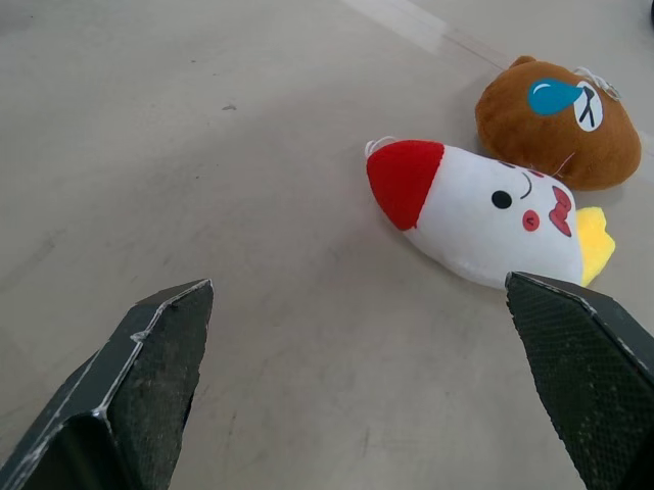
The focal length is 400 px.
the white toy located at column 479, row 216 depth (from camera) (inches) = 7.0
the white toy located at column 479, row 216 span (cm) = 9.9
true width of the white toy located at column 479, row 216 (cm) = 5.7
